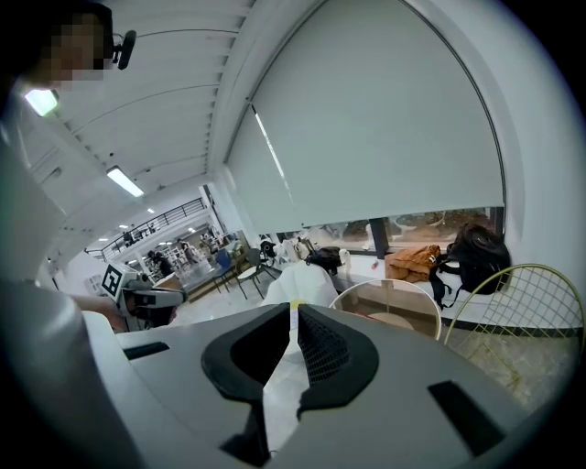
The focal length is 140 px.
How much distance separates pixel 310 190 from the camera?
49.72 inches

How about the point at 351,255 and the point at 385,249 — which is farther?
the point at 351,255

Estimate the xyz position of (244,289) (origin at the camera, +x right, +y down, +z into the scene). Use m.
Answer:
(-0.882, 1.012, 2.272)

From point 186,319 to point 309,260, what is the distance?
8.255ft

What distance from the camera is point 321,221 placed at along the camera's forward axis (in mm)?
1324

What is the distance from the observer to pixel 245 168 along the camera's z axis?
203.1cm

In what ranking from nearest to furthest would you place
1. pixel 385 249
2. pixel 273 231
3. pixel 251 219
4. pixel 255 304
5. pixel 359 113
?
pixel 359 113 < pixel 385 249 < pixel 255 304 < pixel 273 231 < pixel 251 219

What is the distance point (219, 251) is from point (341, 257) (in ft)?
8.00

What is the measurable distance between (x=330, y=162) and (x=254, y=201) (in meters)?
1.65

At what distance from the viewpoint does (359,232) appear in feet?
4.91

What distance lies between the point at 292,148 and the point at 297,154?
81 mm

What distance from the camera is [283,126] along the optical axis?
1.15 m

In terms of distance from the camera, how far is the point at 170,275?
2.47m

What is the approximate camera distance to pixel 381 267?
0.95m

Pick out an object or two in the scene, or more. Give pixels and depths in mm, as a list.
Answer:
- table (390, 295): 747 mm

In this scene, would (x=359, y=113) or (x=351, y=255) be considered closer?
(x=359, y=113)

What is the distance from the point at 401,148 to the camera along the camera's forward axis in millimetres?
591

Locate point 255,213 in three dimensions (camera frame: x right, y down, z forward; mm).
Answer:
(-736, -352, 2494)
